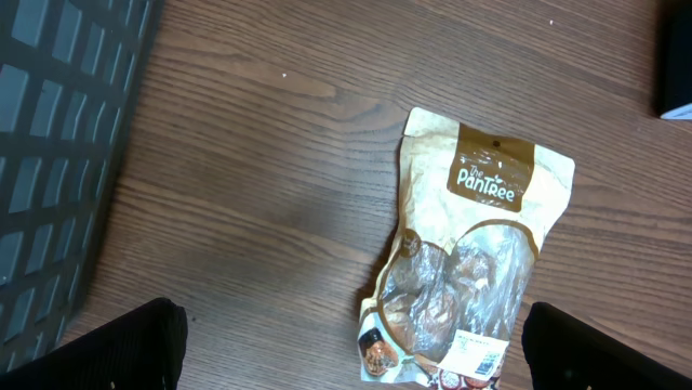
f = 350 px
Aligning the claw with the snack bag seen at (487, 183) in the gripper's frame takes 12 cm right and 5 cm down.
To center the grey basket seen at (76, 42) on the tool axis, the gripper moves 13 cm left and 6 cm up.
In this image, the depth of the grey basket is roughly 17 cm.
